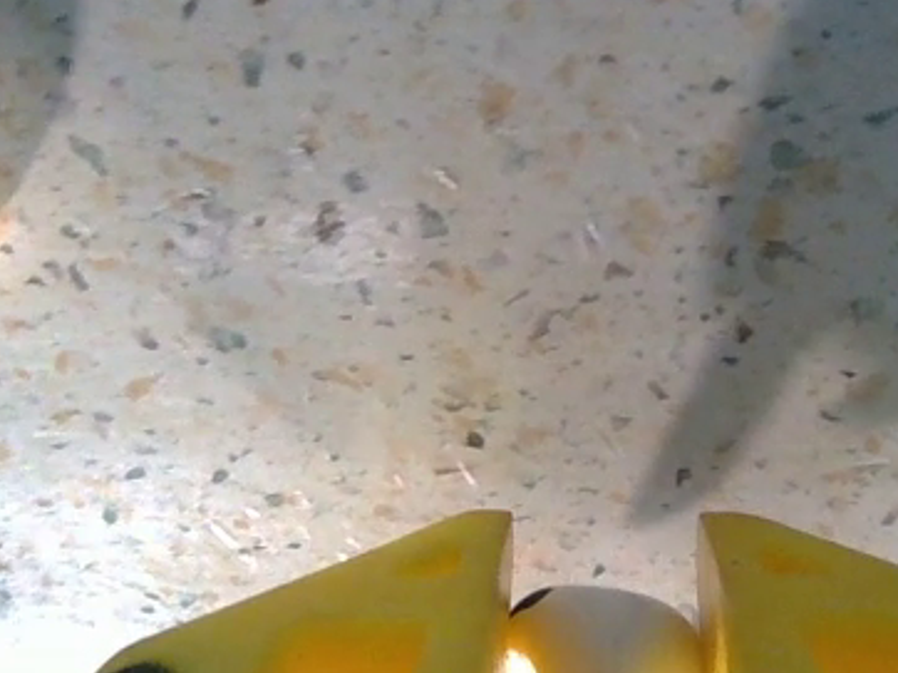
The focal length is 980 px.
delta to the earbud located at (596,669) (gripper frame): left by 1 millimetre, down by 0 millimetres and back by 12 millimetres
